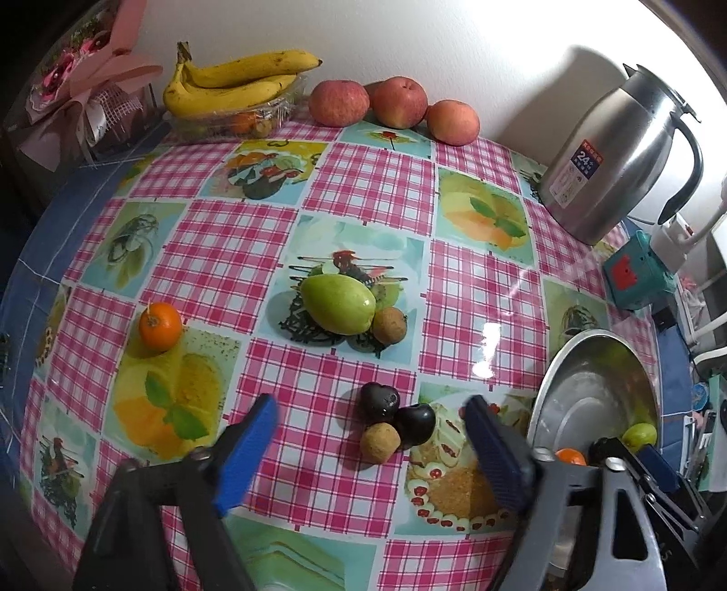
<question>Determine the physical width of the small brown fruit at pixel 380,443. Answer in centimeters. Reply in plain English.</question>
<answer>The breadth of the small brown fruit at pixel 380,443 is about 2.5 centimetres.</answer>
<question>Estimate the distance from the camera to the green fruit at pixel 339,305. Answer in centimeters. Reply in plain English.</question>
<answer>The camera sees the green fruit at pixel 339,305 at a depth of 17.5 centimetres.</answer>
